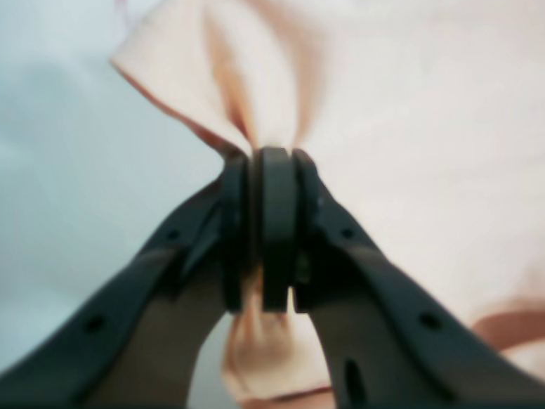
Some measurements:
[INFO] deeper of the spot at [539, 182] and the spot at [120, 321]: spot at [539, 182]
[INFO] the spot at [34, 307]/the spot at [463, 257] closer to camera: spot at [463, 257]
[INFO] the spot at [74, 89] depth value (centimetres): 29.6
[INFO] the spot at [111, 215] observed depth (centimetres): 28.0
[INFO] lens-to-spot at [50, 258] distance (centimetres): 29.0
